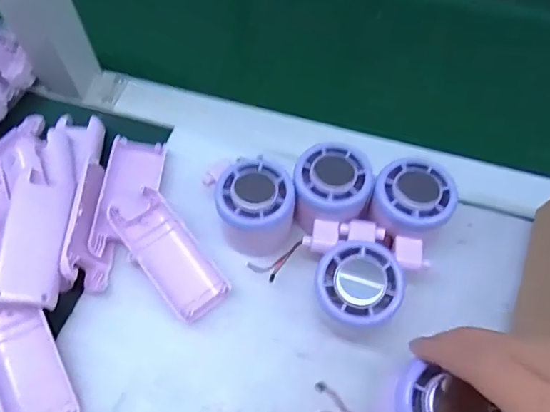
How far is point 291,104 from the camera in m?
0.927

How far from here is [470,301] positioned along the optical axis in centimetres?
36.8

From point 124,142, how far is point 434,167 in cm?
24.4

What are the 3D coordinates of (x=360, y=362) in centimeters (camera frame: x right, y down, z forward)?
(5.8, 10.7, 34.9)

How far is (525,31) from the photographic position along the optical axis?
794mm

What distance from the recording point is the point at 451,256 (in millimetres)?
391

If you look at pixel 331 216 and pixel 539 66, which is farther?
pixel 539 66

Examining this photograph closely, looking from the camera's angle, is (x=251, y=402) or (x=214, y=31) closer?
(x=251, y=402)

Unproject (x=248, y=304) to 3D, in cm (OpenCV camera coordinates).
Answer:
(-1.9, 7.2, 37.0)

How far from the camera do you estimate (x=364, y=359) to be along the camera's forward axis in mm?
349

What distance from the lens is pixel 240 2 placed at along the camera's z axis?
846 millimetres

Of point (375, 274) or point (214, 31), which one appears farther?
point (214, 31)

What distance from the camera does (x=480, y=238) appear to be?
0.395m

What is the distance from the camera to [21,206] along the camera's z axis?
0.359 meters

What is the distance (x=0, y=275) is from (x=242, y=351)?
0.170m

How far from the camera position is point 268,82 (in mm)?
911

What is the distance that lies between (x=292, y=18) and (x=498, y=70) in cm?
35.1

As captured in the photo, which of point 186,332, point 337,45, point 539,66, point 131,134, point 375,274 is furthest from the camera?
point 337,45

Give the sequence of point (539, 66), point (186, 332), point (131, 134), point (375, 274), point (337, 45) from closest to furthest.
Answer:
point (375, 274) → point (186, 332) → point (131, 134) → point (539, 66) → point (337, 45)

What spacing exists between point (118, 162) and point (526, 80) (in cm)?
67.7

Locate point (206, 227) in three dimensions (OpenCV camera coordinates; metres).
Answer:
(-0.053, 0.016, 0.390)

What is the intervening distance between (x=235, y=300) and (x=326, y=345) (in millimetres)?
72

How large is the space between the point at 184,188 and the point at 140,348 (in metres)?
0.128
